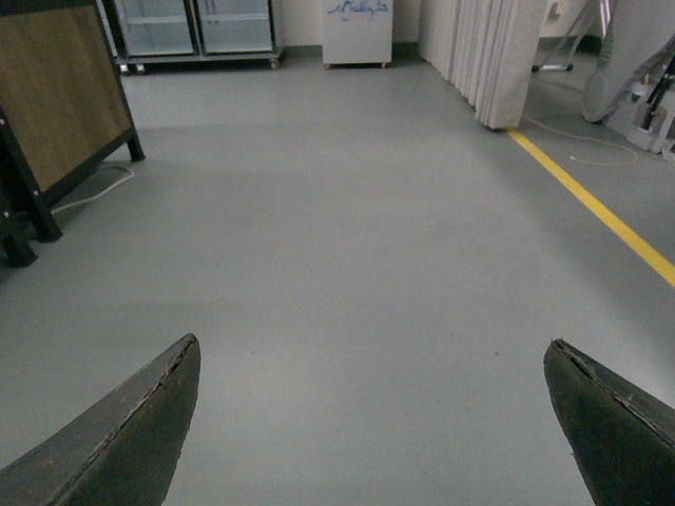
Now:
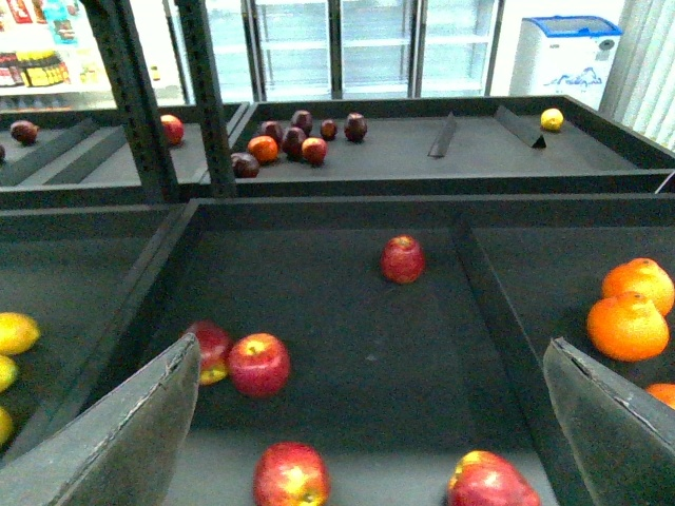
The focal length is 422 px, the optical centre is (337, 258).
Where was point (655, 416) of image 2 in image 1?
on the gripper
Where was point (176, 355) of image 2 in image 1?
on the gripper
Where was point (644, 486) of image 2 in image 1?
on the gripper
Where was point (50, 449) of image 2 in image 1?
on the gripper
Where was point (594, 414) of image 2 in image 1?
on the gripper
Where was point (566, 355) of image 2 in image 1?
on the gripper
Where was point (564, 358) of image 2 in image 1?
on the gripper
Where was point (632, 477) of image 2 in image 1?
on the gripper
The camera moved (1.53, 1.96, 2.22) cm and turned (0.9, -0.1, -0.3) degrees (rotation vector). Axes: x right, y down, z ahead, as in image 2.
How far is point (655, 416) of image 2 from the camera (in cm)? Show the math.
Same point in image 1: it moves with the camera, so can't triangulate
Depth: about 7.2 cm
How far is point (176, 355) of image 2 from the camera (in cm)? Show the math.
Same point in image 1: it moves with the camera, so can't triangulate
Depth: about 8.7 cm
